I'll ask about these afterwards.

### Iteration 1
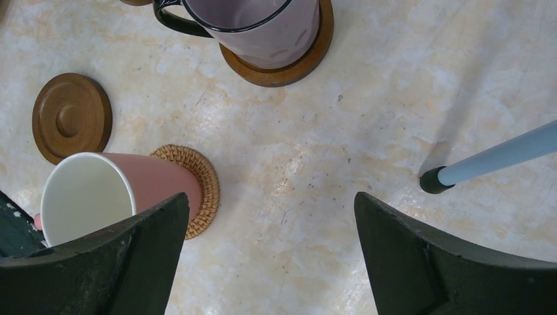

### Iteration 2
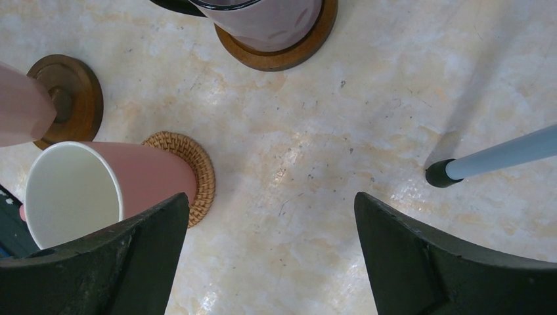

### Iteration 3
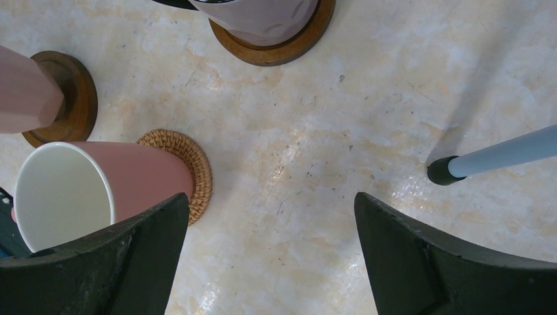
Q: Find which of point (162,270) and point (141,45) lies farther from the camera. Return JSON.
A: {"value": "point (141,45)"}
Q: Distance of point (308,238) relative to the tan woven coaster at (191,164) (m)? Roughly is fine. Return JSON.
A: {"value_m": 0.13}
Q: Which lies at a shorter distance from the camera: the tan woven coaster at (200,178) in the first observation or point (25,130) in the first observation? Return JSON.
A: {"value": "tan woven coaster at (200,178) in the first observation"}
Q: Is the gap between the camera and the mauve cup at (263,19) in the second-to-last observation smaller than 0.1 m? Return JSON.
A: {"value": false}
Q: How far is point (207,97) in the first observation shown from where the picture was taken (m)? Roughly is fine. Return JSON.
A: {"value_m": 0.29}
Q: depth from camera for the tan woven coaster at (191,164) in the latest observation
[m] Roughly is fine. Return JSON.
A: {"value_m": 0.26}
